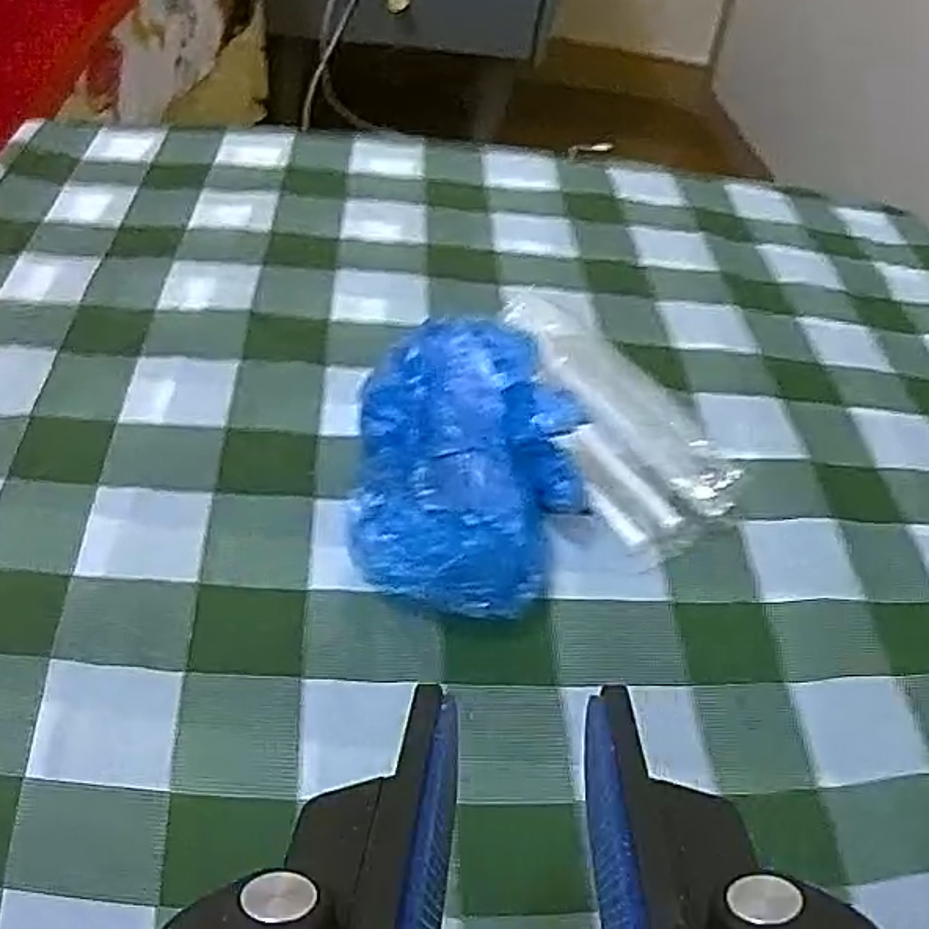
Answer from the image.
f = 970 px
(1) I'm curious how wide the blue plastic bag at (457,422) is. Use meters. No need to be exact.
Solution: 0.06 m
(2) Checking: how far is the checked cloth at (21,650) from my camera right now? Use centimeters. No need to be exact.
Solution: 20 cm
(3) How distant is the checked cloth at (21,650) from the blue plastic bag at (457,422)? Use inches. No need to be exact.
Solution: 5 in
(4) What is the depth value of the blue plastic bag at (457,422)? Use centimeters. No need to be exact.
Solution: 23 cm
